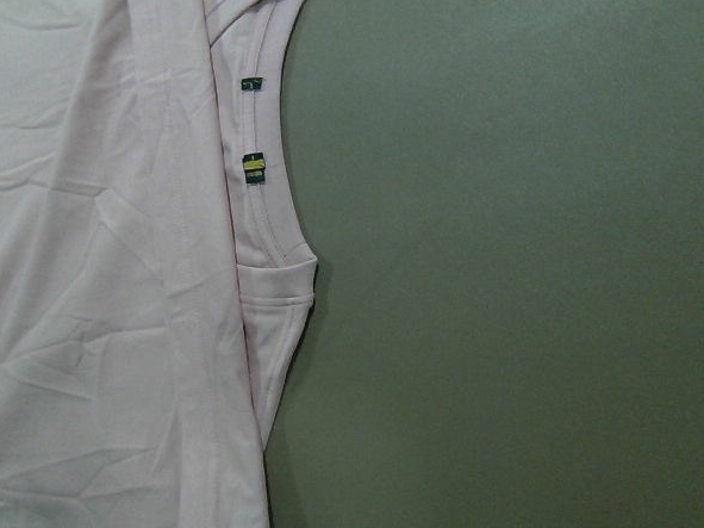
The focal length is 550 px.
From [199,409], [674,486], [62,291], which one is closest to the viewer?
[674,486]

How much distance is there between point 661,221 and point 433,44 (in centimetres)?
14.0

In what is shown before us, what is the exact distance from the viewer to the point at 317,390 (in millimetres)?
286

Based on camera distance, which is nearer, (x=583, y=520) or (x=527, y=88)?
(x=583, y=520)

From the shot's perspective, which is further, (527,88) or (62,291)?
(62,291)

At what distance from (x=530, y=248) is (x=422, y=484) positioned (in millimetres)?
124

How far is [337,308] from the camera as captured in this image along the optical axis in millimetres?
287

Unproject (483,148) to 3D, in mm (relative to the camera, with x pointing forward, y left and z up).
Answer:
(272, -65, 57)

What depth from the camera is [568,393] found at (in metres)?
0.251

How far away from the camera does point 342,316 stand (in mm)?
285

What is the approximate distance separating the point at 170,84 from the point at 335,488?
24.6 cm

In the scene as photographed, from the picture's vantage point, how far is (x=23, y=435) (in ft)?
1.103

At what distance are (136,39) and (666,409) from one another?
1.145ft

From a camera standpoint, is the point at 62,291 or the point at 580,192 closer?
the point at 580,192

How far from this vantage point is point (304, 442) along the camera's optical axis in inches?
11.22

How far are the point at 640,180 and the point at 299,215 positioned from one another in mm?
166

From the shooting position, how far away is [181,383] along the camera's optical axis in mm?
308

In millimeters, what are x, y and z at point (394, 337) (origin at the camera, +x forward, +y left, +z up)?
(276, -21, -37)

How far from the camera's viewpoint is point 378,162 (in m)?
0.288

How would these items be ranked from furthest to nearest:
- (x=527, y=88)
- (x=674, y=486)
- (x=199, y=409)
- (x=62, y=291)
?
(x=62, y=291), (x=199, y=409), (x=527, y=88), (x=674, y=486)

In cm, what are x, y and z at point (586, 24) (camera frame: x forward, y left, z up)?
(26.3, -11.2, 11.5)

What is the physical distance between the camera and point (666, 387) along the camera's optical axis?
0.240 meters

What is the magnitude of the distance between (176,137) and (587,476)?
0.277 metres
